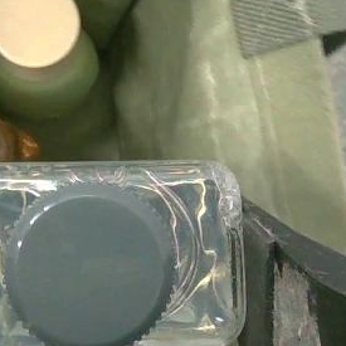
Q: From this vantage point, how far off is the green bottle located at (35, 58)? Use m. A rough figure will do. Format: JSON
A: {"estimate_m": 0.25}
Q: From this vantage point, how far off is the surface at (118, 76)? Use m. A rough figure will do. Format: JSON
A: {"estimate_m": 0.39}
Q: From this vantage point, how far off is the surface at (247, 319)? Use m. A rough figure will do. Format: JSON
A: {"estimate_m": 0.12}
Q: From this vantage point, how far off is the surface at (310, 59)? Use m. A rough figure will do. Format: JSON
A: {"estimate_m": 0.16}
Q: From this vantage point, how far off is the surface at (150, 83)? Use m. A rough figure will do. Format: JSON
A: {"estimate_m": 0.32}
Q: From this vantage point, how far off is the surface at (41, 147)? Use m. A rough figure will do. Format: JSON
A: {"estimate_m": 0.40}
